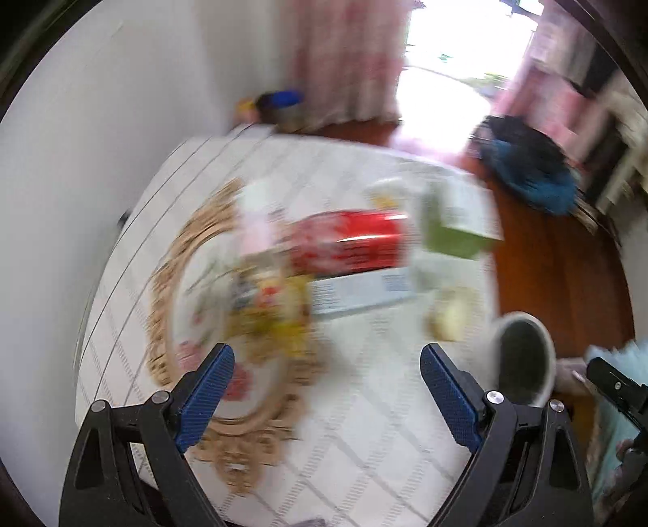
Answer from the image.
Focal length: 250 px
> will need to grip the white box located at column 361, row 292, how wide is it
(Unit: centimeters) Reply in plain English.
The real width of the white box located at column 361, row 292 is roughly 3.7 centimeters.
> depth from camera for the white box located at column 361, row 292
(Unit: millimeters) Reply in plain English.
The distance between the lens and the white box located at column 361, row 292 is 235 millimeters.
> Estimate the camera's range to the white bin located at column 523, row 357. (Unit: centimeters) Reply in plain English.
The z-distance from the camera to the white bin located at column 523, row 357 is 47.5 centimeters.
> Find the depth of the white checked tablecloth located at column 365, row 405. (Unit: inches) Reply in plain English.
Measured from the camera, the white checked tablecloth located at column 365, row 405 is 8.6 inches away.
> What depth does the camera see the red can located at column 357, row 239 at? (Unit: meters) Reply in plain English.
Along the camera's viewing axis, the red can located at column 357, row 239 is 0.225 meters out.
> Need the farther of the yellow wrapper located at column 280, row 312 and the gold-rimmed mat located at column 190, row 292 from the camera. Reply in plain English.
Depth comparison of the yellow wrapper located at column 280, row 312 and the gold-rimmed mat located at column 190, row 292: the farther is the gold-rimmed mat.
